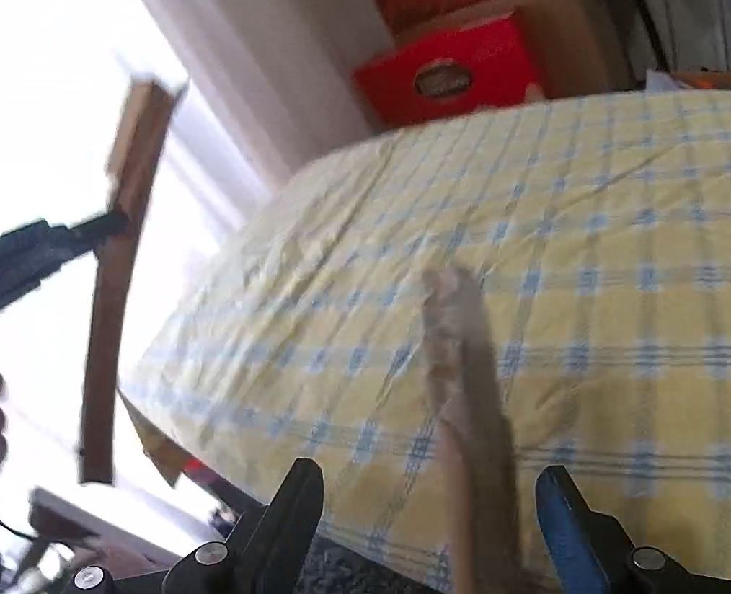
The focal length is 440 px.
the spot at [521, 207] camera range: 26.1 centimetres
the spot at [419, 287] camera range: 25.5 centimetres
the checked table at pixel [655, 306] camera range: 15.8 centimetres
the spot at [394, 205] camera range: 35.5 centimetres
